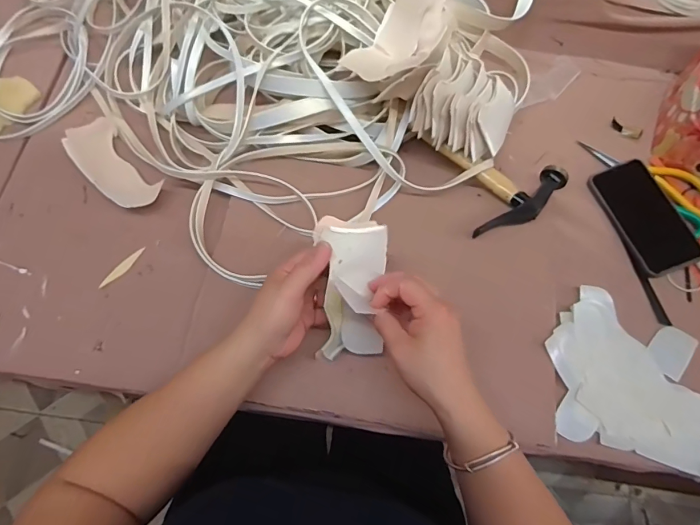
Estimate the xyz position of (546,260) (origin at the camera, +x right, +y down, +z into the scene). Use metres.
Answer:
(0.246, -0.003, 0.546)

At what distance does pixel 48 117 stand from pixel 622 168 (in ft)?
2.556

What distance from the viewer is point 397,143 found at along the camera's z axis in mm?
542

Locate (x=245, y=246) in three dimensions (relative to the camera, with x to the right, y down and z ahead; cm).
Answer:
(-12.4, -1.9, 51.9)

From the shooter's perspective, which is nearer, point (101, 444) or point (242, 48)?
point (101, 444)

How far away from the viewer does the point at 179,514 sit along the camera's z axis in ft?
1.279

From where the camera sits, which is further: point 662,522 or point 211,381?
point 662,522

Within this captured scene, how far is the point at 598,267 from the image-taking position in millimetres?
549

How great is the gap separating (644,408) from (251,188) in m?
0.522

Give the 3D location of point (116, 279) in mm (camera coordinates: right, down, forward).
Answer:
(-279, 20, 520)

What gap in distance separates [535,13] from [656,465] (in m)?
0.607

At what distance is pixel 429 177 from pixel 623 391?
339 millimetres

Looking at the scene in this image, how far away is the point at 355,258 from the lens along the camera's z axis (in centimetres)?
40.6

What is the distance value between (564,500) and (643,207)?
2.643 ft

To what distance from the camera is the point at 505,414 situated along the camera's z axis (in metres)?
0.441

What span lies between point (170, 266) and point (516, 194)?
1.420 ft

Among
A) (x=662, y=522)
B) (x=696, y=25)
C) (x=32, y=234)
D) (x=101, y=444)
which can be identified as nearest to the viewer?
(x=101, y=444)

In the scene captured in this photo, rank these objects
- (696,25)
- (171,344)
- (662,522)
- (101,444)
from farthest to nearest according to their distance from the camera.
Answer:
(662,522)
(696,25)
(171,344)
(101,444)

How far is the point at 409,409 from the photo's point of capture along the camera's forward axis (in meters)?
0.446

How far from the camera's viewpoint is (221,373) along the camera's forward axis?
0.381m

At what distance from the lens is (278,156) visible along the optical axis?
55.8cm

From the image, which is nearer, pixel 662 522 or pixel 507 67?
pixel 507 67

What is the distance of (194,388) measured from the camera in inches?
15.06
